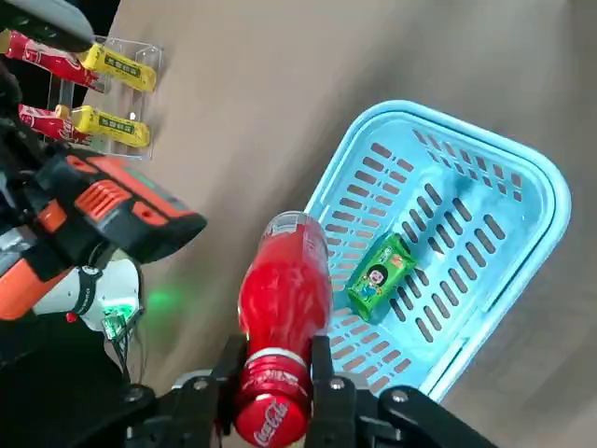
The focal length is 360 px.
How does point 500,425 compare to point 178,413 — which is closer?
point 178,413

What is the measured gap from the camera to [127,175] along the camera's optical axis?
0.802 feet

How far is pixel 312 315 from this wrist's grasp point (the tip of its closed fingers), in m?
0.021

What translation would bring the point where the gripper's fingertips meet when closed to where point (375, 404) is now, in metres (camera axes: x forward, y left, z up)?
(-0.050, -0.031, 0.002)

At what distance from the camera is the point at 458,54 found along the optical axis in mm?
525

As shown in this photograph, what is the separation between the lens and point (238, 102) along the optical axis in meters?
0.787

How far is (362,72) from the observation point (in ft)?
2.014

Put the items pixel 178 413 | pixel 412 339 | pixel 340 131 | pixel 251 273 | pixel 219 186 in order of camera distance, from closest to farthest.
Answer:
pixel 178 413, pixel 251 273, pixel 412 339, pixel 340 131, pixel 219 186

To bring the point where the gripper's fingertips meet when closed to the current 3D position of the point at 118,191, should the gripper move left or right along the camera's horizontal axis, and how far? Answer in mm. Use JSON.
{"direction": "left", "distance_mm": 102}

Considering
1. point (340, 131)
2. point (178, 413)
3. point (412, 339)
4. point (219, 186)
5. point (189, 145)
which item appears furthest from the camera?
point (189, 145)

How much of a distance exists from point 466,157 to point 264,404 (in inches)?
14.23

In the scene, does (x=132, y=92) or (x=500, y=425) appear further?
(x=132, y=92)

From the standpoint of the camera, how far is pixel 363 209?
0.494 metres

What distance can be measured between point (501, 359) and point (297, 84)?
1.865 ft

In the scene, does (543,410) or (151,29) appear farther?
(151,29)

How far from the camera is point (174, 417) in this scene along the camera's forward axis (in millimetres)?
88

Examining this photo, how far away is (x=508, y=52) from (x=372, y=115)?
0.821 ft

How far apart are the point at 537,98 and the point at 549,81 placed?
0.023 m

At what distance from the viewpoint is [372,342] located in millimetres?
511

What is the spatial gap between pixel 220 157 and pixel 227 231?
0.170m

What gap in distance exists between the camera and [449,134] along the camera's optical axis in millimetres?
356

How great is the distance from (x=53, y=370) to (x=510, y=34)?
3.959 ft

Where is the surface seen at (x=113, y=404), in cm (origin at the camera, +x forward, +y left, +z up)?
(9.9, 5.2, -5.0)

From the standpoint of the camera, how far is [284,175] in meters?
0.695

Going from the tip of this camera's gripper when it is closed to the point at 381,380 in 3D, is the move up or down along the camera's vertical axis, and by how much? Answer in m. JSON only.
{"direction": "down", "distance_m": 0.135}

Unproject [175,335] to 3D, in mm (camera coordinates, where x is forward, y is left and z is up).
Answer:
(850, 293, -260)

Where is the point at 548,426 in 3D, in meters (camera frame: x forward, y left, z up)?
(0.431, -0.299, -0.241)
